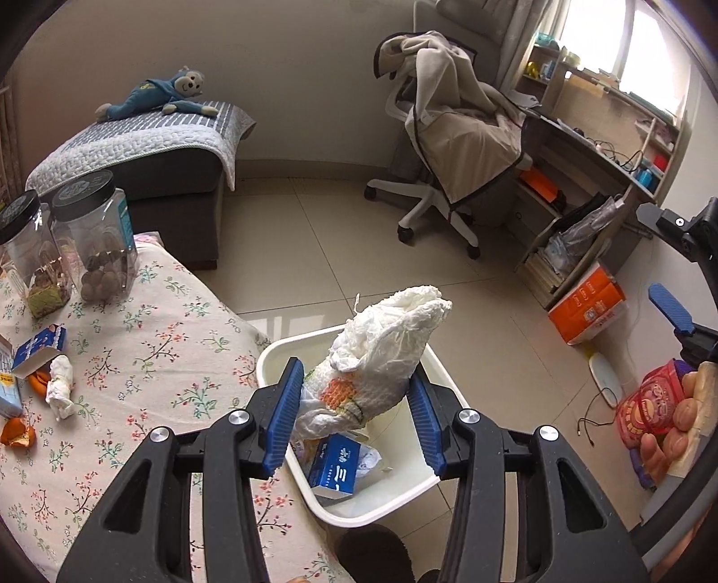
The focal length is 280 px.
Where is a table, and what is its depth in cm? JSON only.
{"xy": [148, 359], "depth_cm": 24.7}
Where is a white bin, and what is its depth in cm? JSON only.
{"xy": [431, 482], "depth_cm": 23.3}
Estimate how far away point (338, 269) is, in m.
0.829
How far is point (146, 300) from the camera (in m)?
0.292
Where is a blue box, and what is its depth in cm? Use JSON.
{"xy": [334, 467], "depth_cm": 36.8}
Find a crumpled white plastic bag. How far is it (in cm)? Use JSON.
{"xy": [382, 359], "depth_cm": 10.7}
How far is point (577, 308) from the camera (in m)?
0.845
